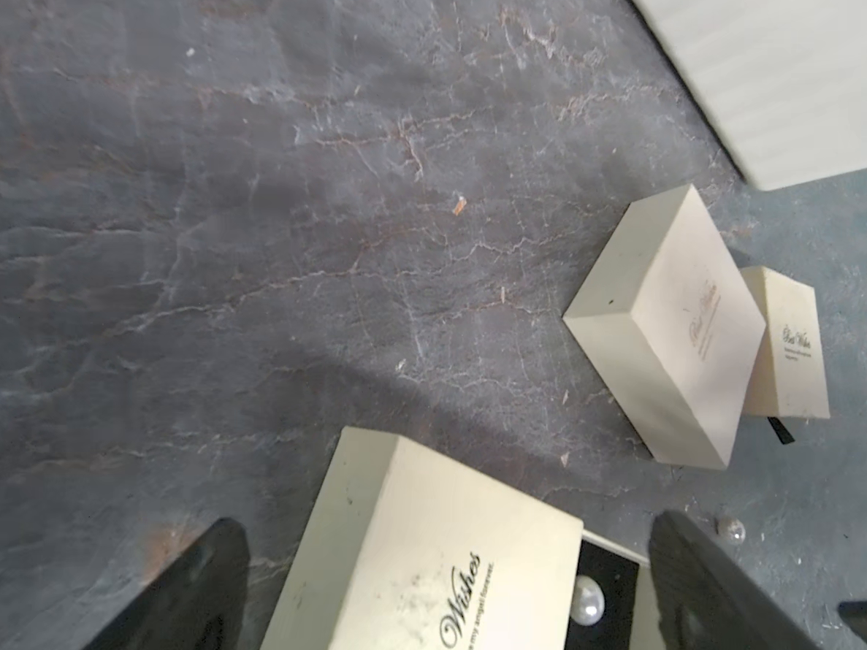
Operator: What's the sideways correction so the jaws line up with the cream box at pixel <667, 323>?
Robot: right: 9.6 centimeters
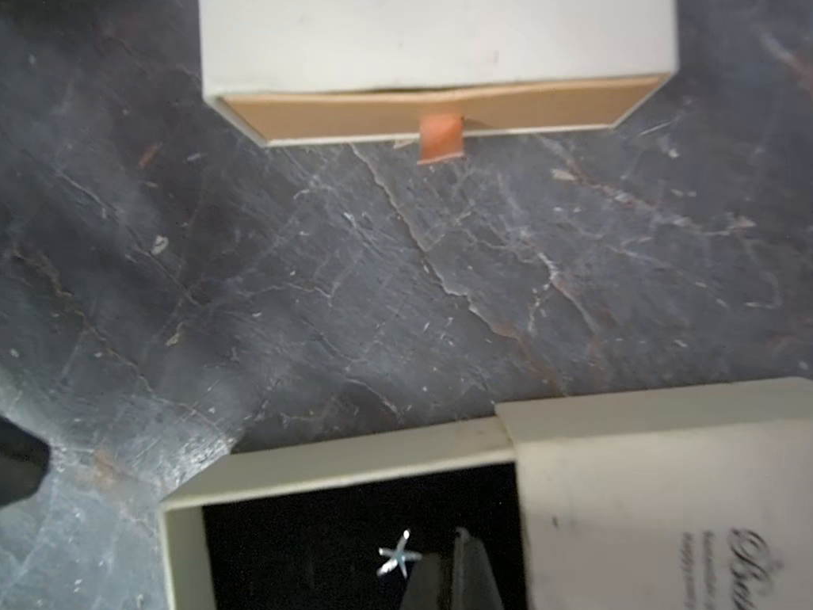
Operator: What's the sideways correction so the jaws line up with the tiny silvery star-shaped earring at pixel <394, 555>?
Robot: left: 1.2 centimeters
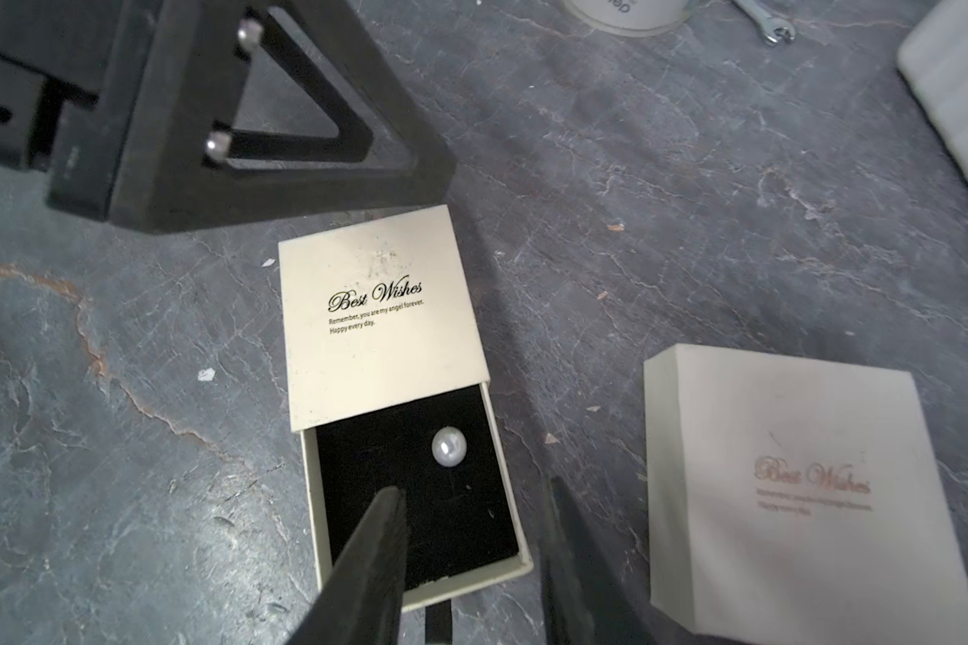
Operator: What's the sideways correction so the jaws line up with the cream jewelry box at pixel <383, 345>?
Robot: left: 3.4 centimeters
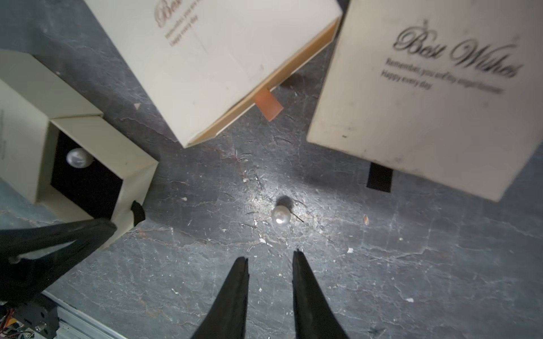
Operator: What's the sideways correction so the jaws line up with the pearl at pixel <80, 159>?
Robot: left: 13.4 centimeters
